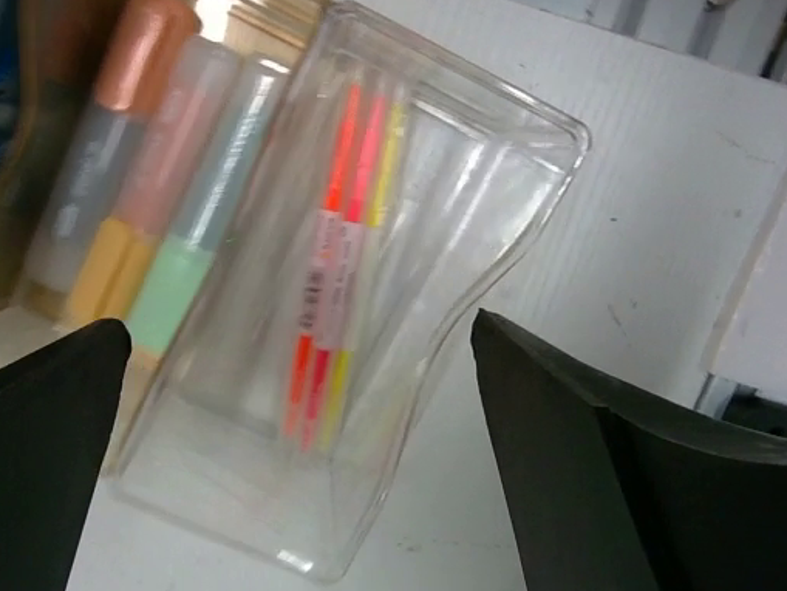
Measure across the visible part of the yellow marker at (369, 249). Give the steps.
Physical size ≈ 14.4 cm
Opposite edges: (325, 451), (403, 102)
Apparent size = √((403 - 325)² + (451 - 102)²) = 358 px
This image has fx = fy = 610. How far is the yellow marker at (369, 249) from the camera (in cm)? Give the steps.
Distance = focal length · physical size / apparent size = 610 · 14.4 / 358 = 24.5 cm
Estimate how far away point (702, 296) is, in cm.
23.6
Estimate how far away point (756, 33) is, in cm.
23.5
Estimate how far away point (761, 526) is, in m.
0.05
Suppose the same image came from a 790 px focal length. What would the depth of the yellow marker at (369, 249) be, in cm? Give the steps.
Distance = focal length · physical size / apparent size = 790 · 14.4 / 358 = 31.8 cm
